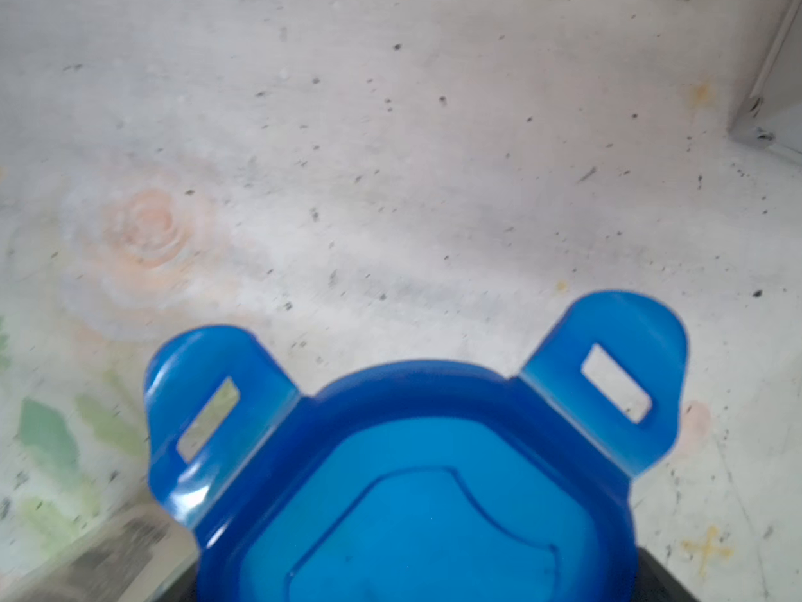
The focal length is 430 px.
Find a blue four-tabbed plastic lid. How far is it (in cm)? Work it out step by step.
Position in the image: (407, 517)
Edges: (153, 490), (627, 490)
Apparent span = 627 − 153 = 474 px
Physical span ≈ 9.1 cm
Distance = focal length × physical span / apparent span = 430 × 9.1 / 474 = 8.3 cm
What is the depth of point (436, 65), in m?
0.21
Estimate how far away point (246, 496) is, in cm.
7.8
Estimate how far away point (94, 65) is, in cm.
21.8
